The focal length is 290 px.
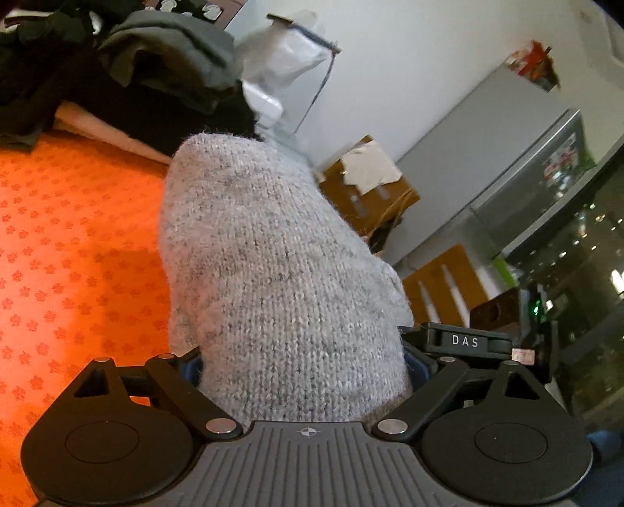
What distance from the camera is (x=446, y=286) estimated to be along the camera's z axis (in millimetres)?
1009

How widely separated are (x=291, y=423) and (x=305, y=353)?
0.087 ft

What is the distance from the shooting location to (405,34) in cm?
86.6

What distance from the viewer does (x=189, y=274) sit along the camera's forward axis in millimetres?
116

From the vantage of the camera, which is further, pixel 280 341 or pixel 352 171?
pixel 352 171

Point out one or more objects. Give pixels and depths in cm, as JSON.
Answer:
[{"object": "orange tabletop", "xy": [58, 233], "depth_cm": 20.7}]

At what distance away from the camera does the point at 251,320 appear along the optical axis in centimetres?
9.2

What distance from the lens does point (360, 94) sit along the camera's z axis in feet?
3.571

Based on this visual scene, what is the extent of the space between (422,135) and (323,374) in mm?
1547

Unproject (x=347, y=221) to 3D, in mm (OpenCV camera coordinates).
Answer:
(163, -202, 1180)

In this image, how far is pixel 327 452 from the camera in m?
0.052

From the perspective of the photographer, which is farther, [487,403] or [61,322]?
[61,322]

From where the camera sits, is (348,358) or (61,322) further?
(61,322)

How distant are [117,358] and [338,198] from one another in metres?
1.145

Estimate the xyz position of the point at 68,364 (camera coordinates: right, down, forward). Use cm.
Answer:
(-18.5, 7.2, 16.0)

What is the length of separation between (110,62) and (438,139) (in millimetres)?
1412

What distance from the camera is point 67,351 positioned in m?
0.165

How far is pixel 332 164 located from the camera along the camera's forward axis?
131.6cm
